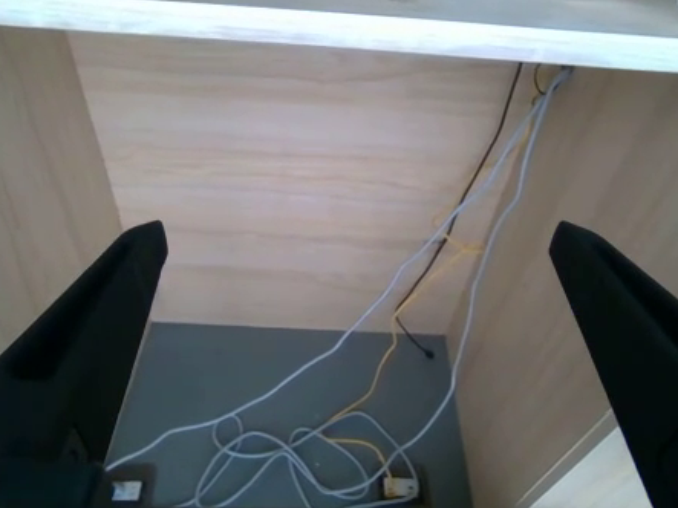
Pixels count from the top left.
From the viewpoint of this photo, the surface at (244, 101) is 874 mm away.
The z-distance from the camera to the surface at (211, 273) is 1181 mm.
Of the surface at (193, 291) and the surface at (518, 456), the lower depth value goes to the surface at (518, 456).
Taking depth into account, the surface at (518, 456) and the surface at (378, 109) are 652 mm apart.
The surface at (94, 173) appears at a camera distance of 917 mm.
